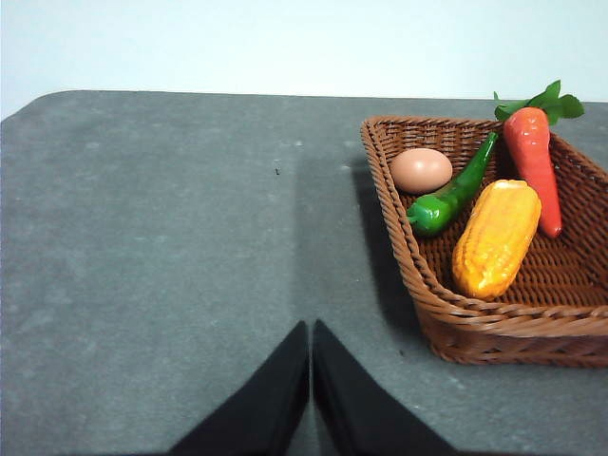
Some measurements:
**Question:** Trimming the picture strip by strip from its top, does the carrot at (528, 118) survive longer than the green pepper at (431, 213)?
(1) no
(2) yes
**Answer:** (1)

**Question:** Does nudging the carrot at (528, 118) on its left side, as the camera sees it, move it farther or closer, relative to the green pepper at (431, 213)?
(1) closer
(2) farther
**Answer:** (2)

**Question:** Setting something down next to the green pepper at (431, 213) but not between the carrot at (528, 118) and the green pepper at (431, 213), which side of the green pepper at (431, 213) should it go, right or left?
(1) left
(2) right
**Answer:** (1)

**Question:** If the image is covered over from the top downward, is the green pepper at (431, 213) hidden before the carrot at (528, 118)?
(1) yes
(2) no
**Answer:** (2)

